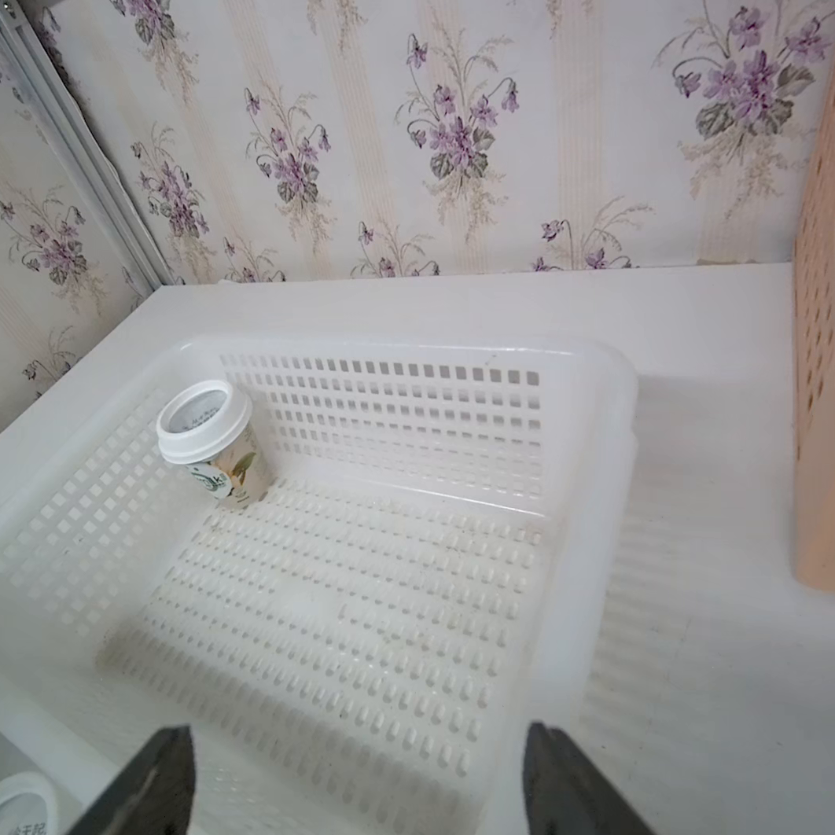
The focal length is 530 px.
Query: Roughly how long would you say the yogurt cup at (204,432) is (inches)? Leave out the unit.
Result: 3.8
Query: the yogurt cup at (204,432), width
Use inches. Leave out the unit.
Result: 2.6
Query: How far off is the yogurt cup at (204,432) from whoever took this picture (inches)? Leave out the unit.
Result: 14.8
